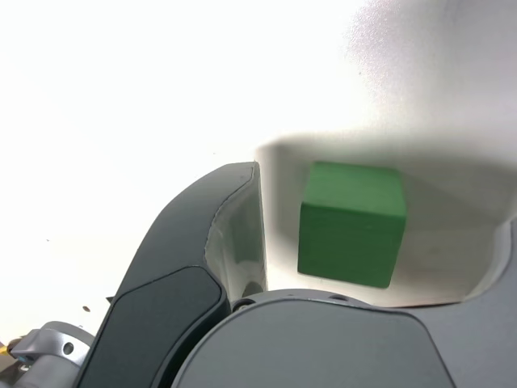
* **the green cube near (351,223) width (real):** 4 cm
